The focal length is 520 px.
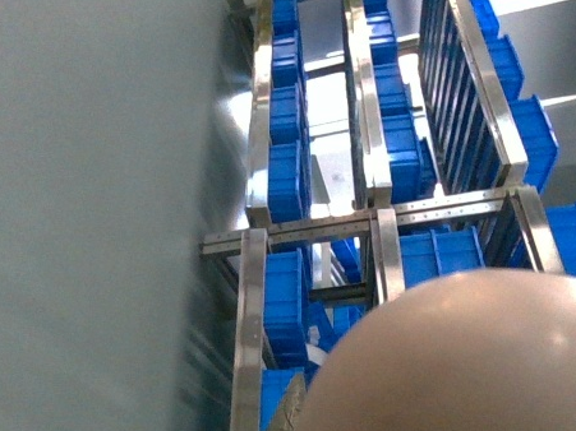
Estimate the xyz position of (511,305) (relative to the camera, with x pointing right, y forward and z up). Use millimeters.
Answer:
(32, 73, -13)

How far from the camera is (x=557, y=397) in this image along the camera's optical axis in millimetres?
63

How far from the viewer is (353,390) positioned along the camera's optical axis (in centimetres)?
7.2

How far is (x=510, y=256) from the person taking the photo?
206.8 cm

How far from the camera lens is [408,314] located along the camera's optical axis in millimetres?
78

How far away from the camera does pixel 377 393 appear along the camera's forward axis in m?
0.070

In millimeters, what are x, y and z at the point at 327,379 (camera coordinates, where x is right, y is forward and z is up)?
(6, 79, -26)

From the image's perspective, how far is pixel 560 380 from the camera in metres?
0.064

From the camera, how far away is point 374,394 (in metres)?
0.070

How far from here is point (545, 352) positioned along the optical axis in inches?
2.62

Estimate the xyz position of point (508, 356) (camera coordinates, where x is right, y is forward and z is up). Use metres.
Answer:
(0.030, 0.067, -0.019)

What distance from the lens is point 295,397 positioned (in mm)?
104
